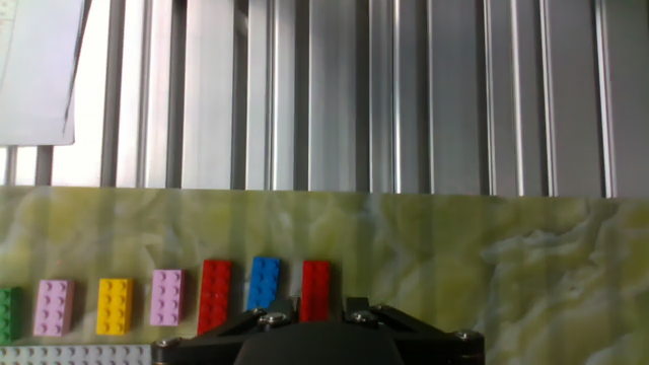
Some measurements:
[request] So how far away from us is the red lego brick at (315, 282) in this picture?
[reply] Close to 27.6 cm.
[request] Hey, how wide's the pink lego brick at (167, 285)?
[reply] roughly 1.7 cm
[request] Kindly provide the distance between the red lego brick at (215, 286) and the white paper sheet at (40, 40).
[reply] approx 19.3 cm
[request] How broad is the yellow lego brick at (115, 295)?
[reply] I'd put it at 1.8 cm.
